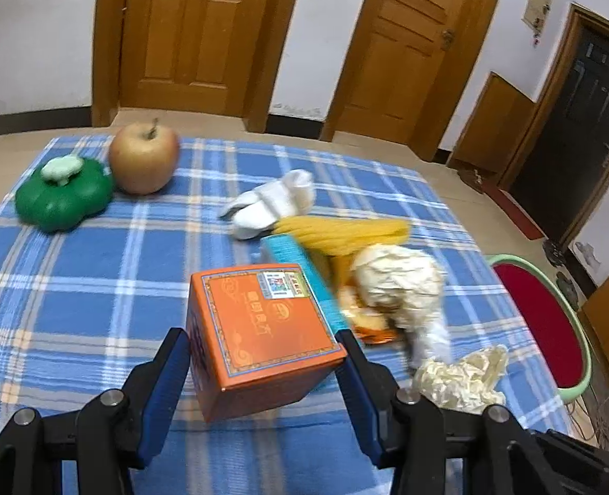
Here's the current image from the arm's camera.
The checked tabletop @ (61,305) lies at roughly 16 cm from the camera.
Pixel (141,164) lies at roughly 23 cm from the camera.
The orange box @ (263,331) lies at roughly 10 cm from the camera.
